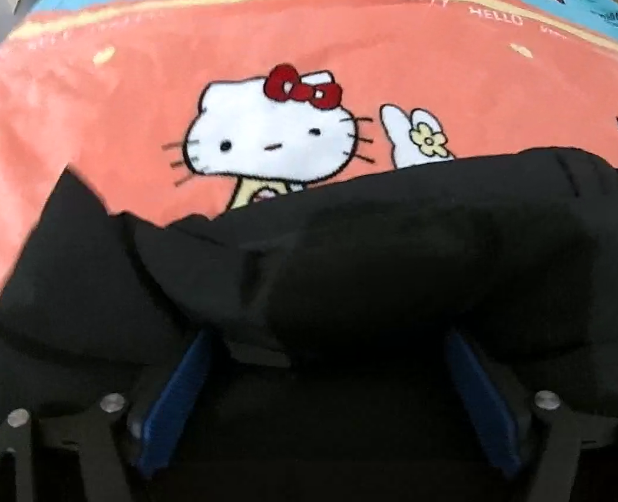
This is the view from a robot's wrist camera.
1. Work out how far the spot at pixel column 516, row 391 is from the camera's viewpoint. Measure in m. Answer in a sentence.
The distance from the camera to the spot at pixel column 516, row 391 is 0.076m.
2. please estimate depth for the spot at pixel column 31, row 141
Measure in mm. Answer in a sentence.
The camera sees the spot at pixel column 31, row 141 at a depth of 252mm.
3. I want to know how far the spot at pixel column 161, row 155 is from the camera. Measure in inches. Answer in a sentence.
The depth of the spot at pixel column 161, row 155 is 9.9in.
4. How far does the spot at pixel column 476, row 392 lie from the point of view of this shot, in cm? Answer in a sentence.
Seen from the camera, the spot at pixel column 476, row 392 lies at a depth of 8.7cm.
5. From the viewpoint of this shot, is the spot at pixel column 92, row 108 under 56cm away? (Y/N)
Y
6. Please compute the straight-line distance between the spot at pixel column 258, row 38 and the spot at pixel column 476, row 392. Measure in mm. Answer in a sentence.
The straight-line distance between the spot at pixel column 258, row 38 and the spot at pixel column 476, row 392 is 387mm.
